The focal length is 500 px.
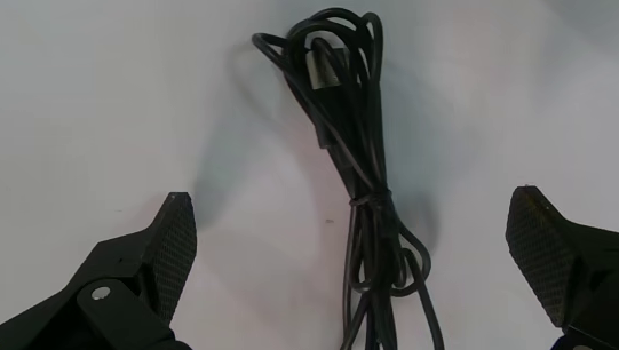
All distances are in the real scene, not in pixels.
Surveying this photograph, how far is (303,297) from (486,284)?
2.97 inches

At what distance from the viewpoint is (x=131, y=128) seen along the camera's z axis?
0.540 ft

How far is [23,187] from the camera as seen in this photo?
0.156m

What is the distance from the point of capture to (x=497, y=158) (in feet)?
0.653

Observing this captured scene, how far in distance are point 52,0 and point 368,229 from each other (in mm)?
126

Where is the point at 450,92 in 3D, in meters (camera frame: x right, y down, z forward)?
(0.055, -0.032, 0.194)

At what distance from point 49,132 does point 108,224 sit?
3.4 centimetres

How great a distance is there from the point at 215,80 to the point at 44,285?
0.281 feet

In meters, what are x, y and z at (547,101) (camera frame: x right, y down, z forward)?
(0.099, -0.031, 0.206)

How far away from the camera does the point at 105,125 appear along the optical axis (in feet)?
0.533

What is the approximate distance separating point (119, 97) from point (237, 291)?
76 millimetres

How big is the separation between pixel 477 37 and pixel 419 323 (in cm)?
11.5

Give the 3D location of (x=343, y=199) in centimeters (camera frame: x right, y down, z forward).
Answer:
(1.2, 0.9, 18.2)

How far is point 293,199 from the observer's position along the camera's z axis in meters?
0.178

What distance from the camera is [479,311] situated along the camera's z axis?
197 millimetres

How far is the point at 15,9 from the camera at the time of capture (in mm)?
155

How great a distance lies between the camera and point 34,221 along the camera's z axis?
15.7 centimetres

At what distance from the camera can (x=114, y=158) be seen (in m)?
0.163

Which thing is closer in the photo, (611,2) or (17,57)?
(17,57)
